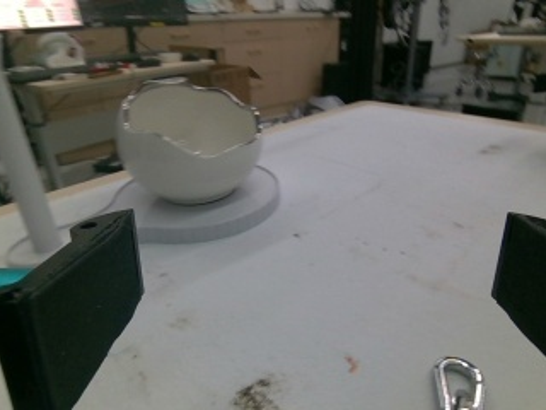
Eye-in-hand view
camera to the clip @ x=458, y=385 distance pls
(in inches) 7.4 inches
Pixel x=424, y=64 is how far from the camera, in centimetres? 353.1 centimetres
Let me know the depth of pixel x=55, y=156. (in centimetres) 179.1 centimetres
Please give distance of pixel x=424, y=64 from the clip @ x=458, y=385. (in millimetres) 3891 millimetres
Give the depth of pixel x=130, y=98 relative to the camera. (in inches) 13.4 inches
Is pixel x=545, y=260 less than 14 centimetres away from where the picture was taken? yes
